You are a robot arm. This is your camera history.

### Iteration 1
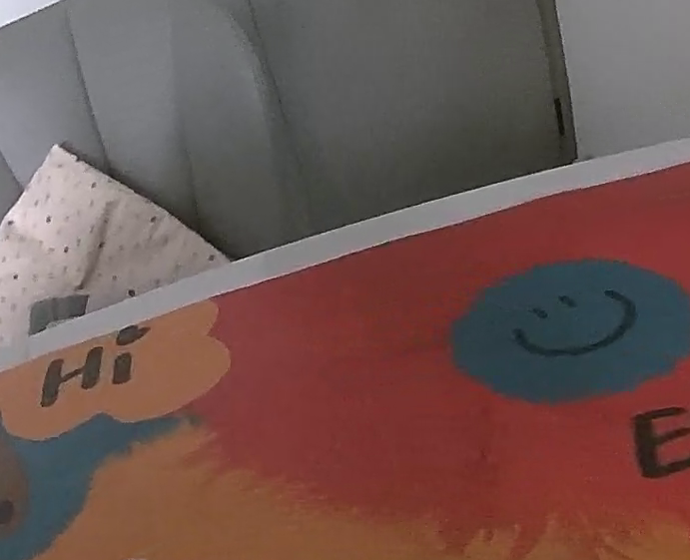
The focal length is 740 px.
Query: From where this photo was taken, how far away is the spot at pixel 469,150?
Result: 1.90 meters
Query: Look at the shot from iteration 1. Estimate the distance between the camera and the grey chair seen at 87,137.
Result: 0.91 meters
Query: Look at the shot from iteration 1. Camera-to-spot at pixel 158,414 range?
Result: 0.29 meters

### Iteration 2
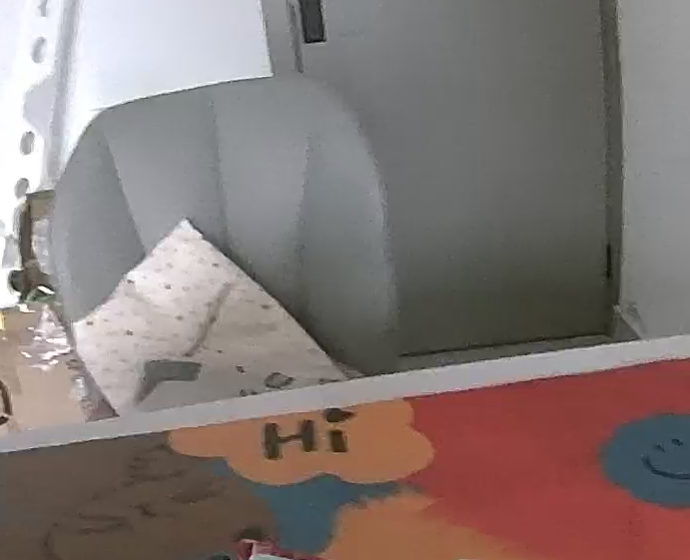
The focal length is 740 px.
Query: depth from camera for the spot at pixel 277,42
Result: 1.76 meters
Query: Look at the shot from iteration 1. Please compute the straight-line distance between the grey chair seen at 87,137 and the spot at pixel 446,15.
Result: 1.09 meters
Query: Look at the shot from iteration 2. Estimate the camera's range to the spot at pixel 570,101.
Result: 1.84 meters
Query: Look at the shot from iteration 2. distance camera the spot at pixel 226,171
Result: 1.04 meters
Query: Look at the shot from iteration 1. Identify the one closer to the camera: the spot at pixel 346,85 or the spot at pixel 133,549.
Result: the spot at pixel 133,549
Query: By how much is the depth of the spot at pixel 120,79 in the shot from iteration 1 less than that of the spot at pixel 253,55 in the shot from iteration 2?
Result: 0.88 meters
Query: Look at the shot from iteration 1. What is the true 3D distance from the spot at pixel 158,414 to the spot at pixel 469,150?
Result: 1.70 meters
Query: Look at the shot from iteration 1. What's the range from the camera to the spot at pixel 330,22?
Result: 1.70 meters
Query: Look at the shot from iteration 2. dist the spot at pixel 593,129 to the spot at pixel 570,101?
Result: 0.10 meters
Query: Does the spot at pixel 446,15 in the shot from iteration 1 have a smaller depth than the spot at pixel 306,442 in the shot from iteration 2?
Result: no
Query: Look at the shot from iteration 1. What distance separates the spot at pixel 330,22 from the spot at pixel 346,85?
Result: 0.16 meters
